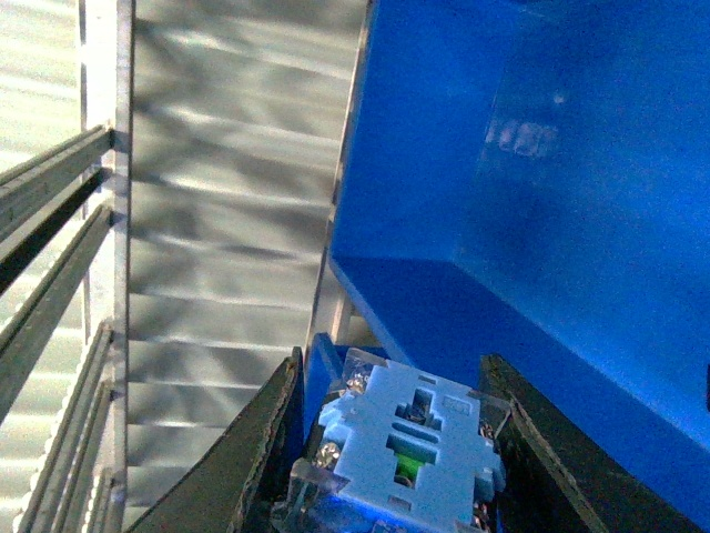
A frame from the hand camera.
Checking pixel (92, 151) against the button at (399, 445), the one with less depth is the button at (399, 445).
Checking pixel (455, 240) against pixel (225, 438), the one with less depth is pixel (225, 438).
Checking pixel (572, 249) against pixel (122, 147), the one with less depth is pixel (572, 249).
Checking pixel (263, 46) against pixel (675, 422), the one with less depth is pixel (675, 422).
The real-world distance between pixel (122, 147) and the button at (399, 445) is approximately 1.18 metres.
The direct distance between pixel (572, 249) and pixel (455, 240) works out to 0.21 metres.
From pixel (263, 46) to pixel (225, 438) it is 1.24 metres.
